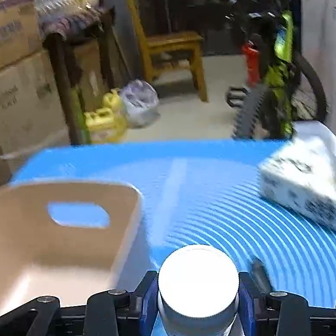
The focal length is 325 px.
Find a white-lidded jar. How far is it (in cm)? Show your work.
Position in the image: (199, 291)
Edges: (157, 298), (238, 300)
Size in the image = √((238 − 157)² + (300 − 298)²) = 81 px
Actual size ≈ 2.9 cm
Depth = focal length × actual size ÷ size in the image = 325 × 2.9 ÷ 81 = 11.6 cm
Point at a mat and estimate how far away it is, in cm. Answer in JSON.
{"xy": [308, 247], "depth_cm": 38.4}
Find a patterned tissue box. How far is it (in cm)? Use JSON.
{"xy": [316, 182], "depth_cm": 39.4}
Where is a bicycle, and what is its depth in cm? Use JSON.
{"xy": [270, 88], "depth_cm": 78.6}
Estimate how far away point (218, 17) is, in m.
2.73
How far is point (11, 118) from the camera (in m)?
0.91
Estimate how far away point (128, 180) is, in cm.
53.6
